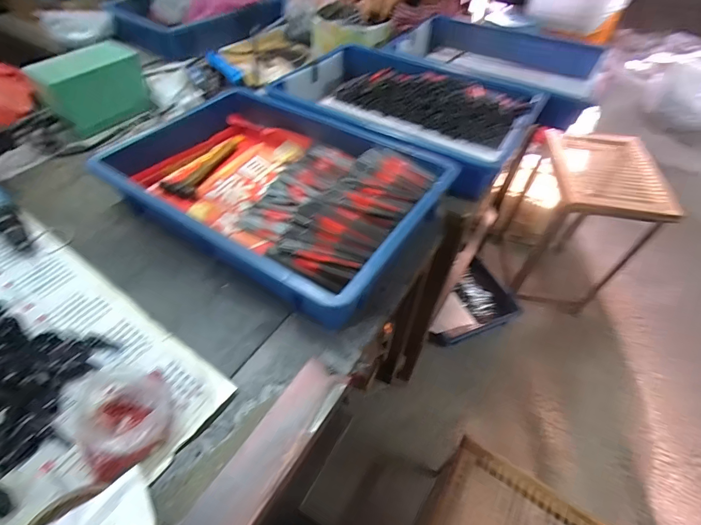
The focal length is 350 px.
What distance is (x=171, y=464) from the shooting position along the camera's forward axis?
31.6cm

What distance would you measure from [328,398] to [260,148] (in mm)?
454

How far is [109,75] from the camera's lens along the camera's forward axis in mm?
618

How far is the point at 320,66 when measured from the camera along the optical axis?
2.340 ft

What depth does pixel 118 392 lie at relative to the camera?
341mm

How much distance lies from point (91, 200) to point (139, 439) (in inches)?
17.33

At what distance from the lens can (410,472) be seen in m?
0.879

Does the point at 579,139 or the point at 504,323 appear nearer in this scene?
the point at 579,139

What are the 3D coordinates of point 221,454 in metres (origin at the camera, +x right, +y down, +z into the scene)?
(-0.118, 0.175, 0.322)

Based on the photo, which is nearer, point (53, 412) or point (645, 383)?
point (53, 412)

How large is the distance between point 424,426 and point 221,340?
0.738 metres

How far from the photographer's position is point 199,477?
0.311 m

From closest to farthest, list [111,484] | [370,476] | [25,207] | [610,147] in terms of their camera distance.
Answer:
[111,484] < [25,207] < [370,476] < [610,147]

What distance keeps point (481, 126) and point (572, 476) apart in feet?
3.075

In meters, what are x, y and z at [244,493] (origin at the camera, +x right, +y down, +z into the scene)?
(-0.090, 0.197, 0.301)

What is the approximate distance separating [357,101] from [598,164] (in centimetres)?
76.1

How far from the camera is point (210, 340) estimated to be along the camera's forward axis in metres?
0.398

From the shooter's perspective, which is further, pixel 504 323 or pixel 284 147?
pixel 504 323

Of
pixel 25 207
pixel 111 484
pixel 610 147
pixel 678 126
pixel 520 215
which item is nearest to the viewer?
pixel 111 484

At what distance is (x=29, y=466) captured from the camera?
0.317 metres

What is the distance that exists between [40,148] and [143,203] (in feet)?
1.067

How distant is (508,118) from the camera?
604 mm

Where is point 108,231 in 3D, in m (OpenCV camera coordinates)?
(-0.361, -0.046, 0.527)
